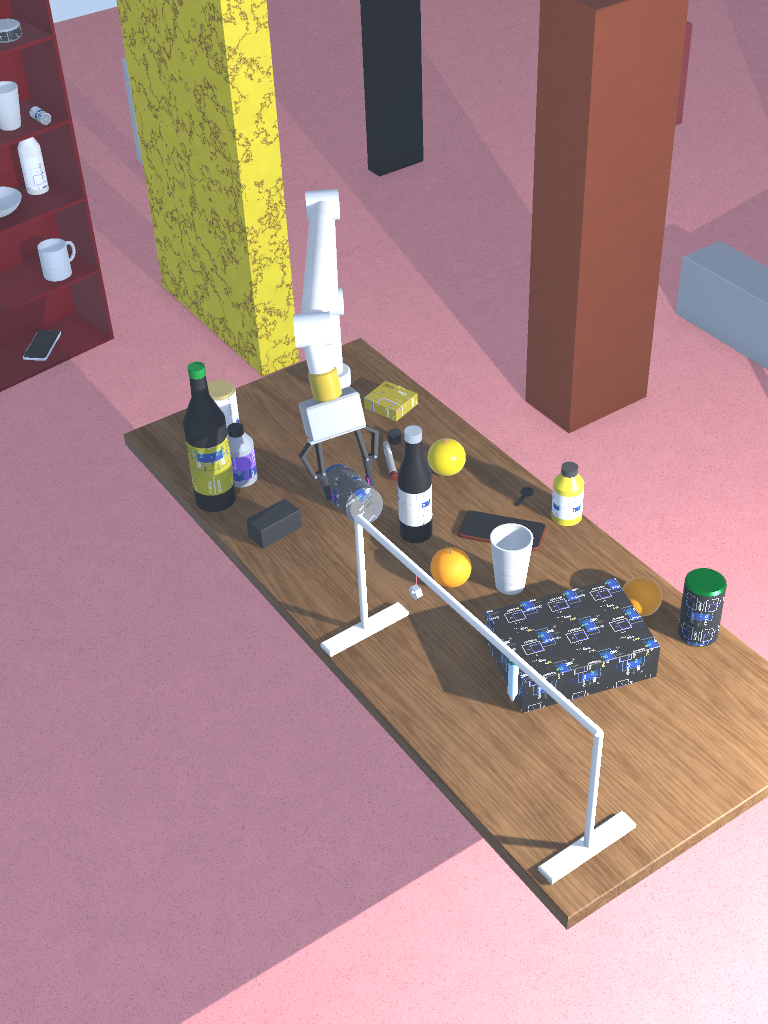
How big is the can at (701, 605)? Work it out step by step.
Physical size: about 13.2 cm
Edges: (695, 645), (708, 568)
Size in the image = sqrt((708 - 695)^2 + (645 - 568)^2) = 78 px
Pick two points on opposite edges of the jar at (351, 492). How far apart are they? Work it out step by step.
Physical size: about 6.4 cm
Edges: (338, 507), (364, 480)
Size in the image = sqrt((364 - 338)^2 + (507 - 480)^2) = 37 px
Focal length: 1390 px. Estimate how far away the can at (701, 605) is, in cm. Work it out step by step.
Distance from the camera = focal length * physical size / size in the image = 1390 * 13.2 / 78 = 235.2 cm
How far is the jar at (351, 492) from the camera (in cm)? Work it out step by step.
Distance from the camera = focal length * physical size / size in the image = 1390 * 6.4 / 37 = 240.4 cm
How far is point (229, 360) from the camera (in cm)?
418.7
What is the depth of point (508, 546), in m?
2.383
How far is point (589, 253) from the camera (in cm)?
349.8
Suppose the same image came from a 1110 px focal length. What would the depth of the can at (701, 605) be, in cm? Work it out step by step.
Distance from the camera = focal length * physical size / size in the image = 1110 * 13.2 / 78 = 187.8 cm
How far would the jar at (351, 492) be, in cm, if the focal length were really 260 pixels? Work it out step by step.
Distance from the camera = focal length * physical size / size in the image = 260 * 6.4 / 37 = 45.0 cm
